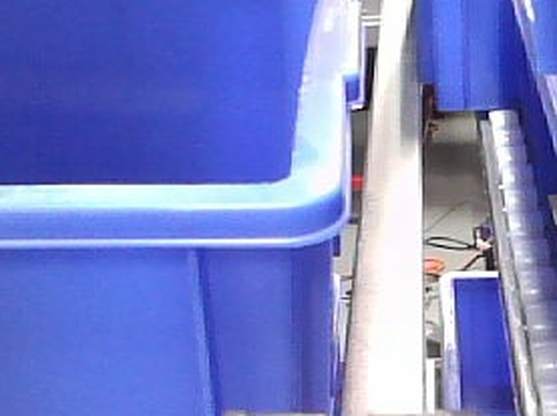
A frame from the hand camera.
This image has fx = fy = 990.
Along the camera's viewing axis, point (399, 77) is 0.87 m out.
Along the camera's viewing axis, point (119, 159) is 0.66 m out.
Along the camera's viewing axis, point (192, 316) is 0.33 m out.
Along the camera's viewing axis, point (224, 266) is 0.32 m out.
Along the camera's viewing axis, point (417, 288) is 0.54 m out.
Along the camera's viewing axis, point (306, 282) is 0.33 m out.
